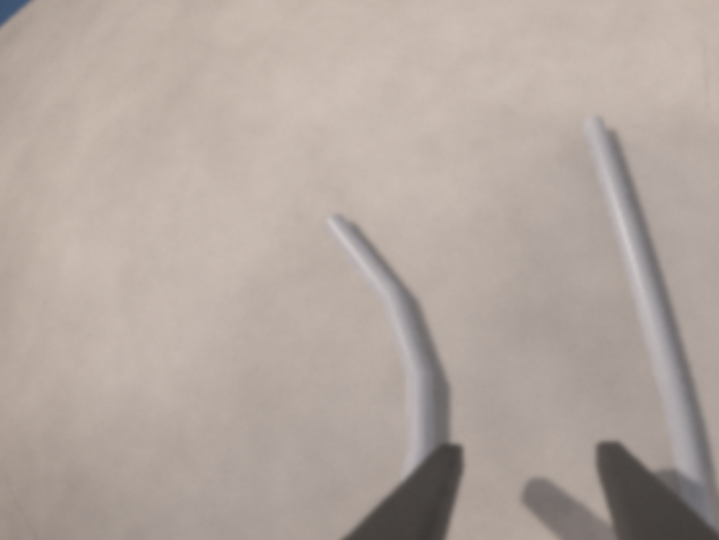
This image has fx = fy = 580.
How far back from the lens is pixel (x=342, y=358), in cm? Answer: 16.3
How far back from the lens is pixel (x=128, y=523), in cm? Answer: 17.0
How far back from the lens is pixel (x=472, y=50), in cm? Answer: 18.7
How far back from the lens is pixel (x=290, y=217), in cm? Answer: 18.6
